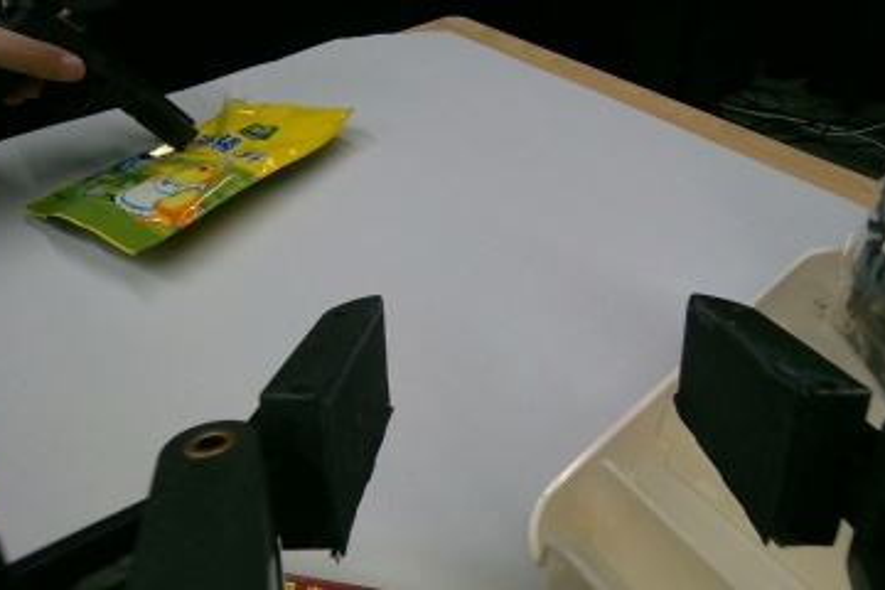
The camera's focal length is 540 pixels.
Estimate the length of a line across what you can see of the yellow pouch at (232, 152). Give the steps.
Real size ~ 20.3 cm
Endpoints: (83, 227), (321, 109)
Size in pixels = sqrt((321 - 83)**2 + (227 - 109)**2) = 266 px
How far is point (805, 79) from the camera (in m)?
1.902
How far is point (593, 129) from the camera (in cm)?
45.2
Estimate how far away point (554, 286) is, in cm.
32.3
